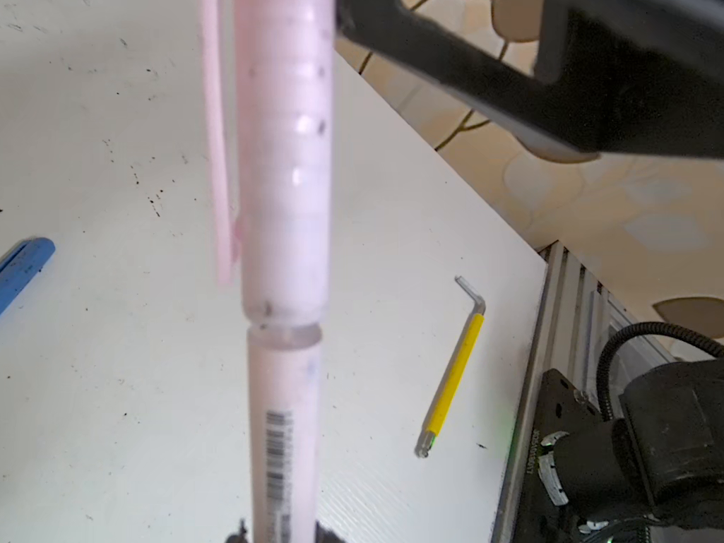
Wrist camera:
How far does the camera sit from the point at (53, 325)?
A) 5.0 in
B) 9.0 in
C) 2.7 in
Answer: B)
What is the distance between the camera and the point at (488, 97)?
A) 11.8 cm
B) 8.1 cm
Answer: A)
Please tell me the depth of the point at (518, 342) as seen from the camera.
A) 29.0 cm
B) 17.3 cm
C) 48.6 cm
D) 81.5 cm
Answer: C)
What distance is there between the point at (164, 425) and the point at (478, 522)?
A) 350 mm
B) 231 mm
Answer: B)
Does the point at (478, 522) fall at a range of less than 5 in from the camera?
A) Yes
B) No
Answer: B)
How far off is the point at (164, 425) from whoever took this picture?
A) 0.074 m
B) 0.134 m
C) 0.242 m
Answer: C)
